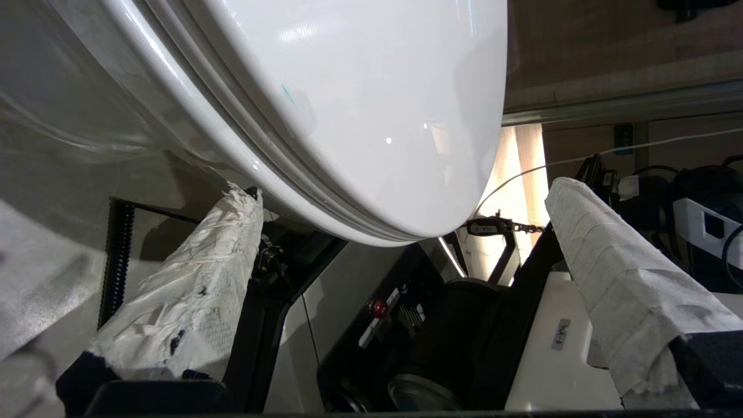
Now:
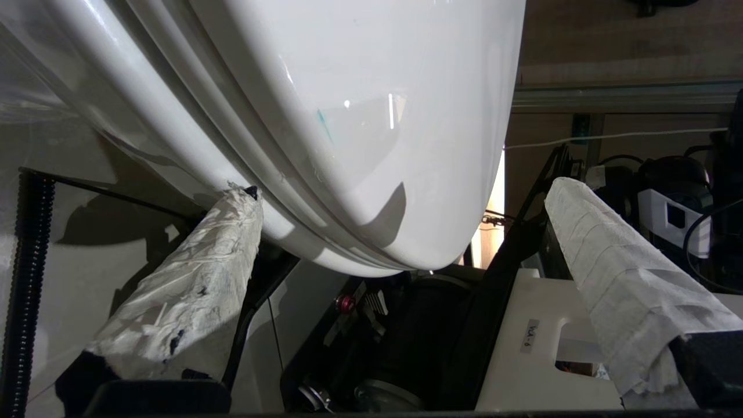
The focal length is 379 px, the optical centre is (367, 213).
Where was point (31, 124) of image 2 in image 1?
[119, 162]
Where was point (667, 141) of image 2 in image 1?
[724, 143]
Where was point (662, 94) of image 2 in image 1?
[710, 95]
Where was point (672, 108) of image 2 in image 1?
[725, 109]
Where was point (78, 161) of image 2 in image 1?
[152, 190]
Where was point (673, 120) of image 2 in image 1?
[728, 121]
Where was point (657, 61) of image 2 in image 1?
[700, 63]
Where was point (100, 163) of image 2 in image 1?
[169, 192]
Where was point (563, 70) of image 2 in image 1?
[599, 83]
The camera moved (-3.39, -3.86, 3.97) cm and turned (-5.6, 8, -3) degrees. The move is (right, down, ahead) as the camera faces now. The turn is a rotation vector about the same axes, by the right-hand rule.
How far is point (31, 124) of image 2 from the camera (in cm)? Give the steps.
Match in image 1: (119, 162)
Lens distortion: small
Corrected for the turn = (119, 162) rotated by (5.6, -8, 3) degrees = (33, 99)
Parallax in y = 99 - 124 = -25 px
Pixels from centre = 99 - 213 = -114 px
Depth = (focal length * move down - pixels from centre * move ahead) / parallax = (379 * (-3.86) - (-114) * 3.97) / (-25) = (-1462.94 - (-452.58)) / (-25) = -1010.36 / (-25) = 40.4 cm
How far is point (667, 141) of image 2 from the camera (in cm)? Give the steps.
Match in image 1: (724, 143)
Lens distortion: too large to triangulate
Depth ~ 109.7 cm
